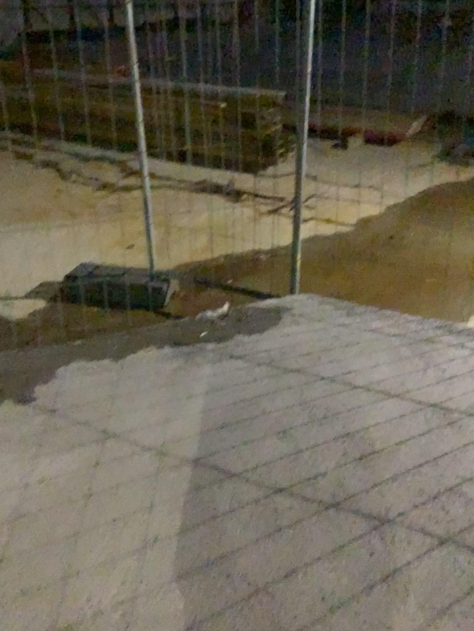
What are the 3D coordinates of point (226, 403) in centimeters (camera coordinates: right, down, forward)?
(-4, 33, 241)

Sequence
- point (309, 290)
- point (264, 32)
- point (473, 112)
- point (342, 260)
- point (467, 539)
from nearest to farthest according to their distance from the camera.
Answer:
point (467, 539) < point (473, 112) < point (264, 32) < point (309, 290) < point (342, 260)

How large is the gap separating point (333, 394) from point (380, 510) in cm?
61

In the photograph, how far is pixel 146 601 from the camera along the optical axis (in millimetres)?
1636

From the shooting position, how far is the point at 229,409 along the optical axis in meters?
2.37

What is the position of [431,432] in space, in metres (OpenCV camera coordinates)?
(0.66, 0.40, 2.16)

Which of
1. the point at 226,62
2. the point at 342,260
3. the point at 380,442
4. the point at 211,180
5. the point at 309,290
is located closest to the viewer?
the point at 380,442

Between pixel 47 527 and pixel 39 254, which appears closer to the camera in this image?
pixel 47 527

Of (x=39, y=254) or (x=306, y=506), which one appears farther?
(x=39, y=254)

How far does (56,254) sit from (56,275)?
23 centimetres

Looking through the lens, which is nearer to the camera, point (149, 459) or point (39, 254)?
point (149, 459)

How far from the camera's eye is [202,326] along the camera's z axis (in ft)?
9.75

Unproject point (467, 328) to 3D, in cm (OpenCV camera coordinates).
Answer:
(101, 6, 279)

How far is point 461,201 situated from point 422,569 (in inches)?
65.3

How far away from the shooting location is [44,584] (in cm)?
171

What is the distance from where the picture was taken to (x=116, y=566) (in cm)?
175

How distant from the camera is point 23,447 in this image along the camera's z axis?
2250 millimetres

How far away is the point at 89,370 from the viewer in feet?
8.81

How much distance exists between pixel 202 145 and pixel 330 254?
1471mm

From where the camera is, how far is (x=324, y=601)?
1.60 metres

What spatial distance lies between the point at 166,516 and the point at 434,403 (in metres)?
1.05

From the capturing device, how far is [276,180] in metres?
3.09

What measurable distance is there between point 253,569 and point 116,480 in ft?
1.90
